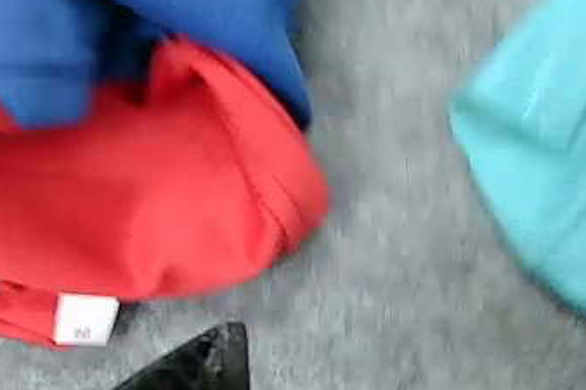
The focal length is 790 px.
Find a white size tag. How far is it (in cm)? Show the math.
Pixel: (85, 318)
Opposite edges: (57, 318), (114, 323)
Size in pixels = √((114 − 57)² + (323 − 318)²) = 57 px
Actual size ≈ 1.6 cm
Distance from the camera = focal length × actual size ÷ size in pixels = 790 × 1.6 ÷ 57 = 22.2 cm
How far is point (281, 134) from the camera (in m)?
0.192
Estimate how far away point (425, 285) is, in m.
0.243
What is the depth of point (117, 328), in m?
0.238
